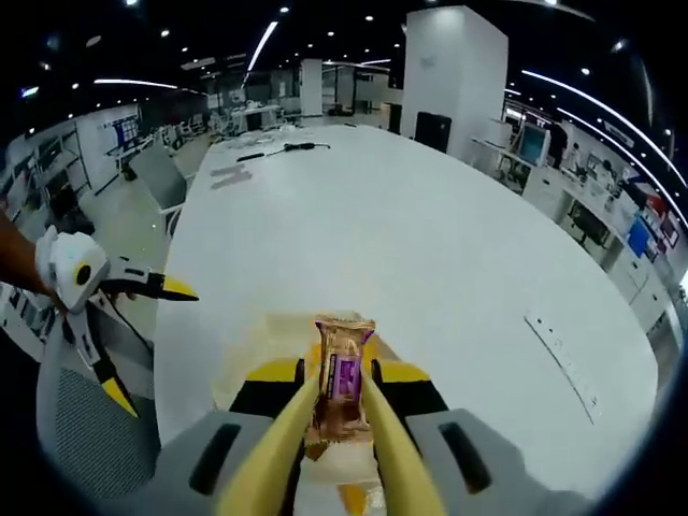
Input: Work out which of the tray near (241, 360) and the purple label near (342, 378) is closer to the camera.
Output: The purple label.
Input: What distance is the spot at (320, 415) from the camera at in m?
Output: 0.092 m.
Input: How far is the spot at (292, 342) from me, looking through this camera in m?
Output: 0.269 m.
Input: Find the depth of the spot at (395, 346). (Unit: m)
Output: 0.273 m.
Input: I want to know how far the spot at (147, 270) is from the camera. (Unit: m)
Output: 0.205 m.
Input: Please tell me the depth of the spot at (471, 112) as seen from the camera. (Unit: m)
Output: 1.940 m.
